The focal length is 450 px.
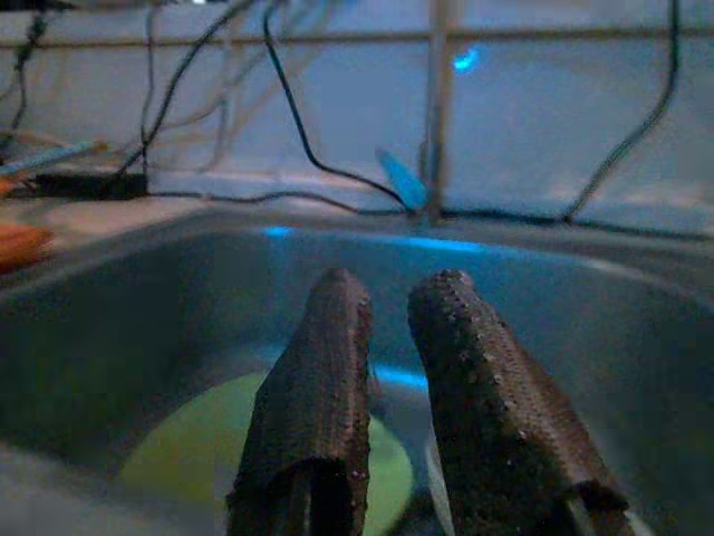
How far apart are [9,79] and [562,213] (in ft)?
2.507

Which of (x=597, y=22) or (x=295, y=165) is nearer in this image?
(x=597, y=22)

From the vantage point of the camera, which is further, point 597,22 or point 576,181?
point 576,181

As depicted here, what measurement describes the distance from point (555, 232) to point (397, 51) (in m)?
0.254

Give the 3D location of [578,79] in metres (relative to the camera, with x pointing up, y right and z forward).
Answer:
(0.182, 0.221, 0.443)

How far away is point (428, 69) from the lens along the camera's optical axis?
1.541ft

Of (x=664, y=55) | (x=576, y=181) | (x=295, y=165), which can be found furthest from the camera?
(x=295, y=165)

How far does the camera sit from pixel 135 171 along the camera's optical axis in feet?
2.039

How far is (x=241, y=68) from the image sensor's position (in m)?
0.531

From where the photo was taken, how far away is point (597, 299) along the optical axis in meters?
0.391

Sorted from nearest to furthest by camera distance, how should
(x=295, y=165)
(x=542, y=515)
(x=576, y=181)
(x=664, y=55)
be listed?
(x=542, y=515) < (x=664, y=55) < (x=576, y=181) < (x=295, y=165)

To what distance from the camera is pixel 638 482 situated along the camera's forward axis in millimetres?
332

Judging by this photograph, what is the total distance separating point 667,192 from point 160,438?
0.551 metres

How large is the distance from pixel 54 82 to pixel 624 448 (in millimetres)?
790

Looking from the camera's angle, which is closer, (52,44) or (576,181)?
(576,181)

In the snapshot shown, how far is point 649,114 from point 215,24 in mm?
464

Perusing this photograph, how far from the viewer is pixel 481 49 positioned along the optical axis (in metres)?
0.454

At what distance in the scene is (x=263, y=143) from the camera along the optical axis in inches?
22.56

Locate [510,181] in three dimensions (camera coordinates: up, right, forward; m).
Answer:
(0.092, 0.173, 0.502)

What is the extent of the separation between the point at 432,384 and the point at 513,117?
0.457 m

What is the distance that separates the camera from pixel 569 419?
63mm

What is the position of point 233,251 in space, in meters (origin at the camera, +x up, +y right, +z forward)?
(0.013, -0.133, 0.488)

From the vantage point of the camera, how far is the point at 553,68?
445 mm
